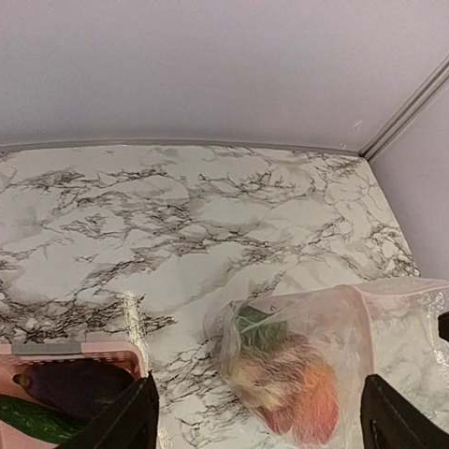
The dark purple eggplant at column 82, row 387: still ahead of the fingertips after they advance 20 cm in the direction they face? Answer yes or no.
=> no
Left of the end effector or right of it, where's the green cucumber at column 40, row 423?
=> left
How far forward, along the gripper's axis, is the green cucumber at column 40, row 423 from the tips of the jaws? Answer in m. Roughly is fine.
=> roughly 0.07 m
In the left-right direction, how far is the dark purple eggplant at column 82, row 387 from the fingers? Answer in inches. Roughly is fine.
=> left: 7 in
